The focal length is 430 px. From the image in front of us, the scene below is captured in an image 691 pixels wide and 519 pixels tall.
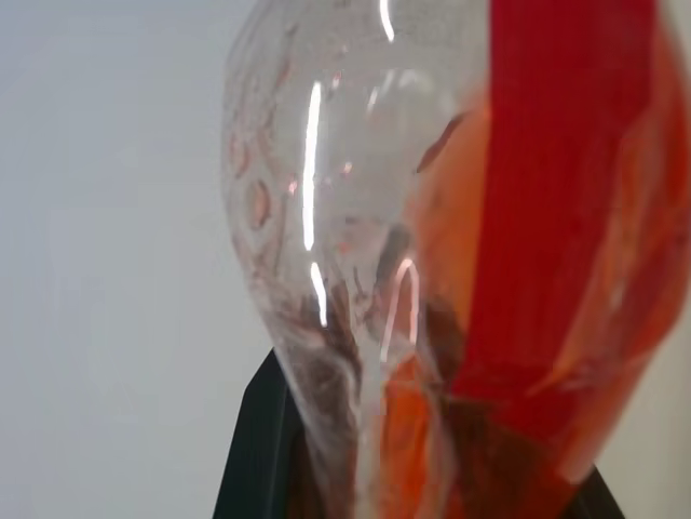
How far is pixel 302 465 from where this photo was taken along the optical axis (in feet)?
0.206

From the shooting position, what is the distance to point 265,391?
0.070 m

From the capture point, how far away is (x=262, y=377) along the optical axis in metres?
0.072

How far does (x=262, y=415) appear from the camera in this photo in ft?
0.217
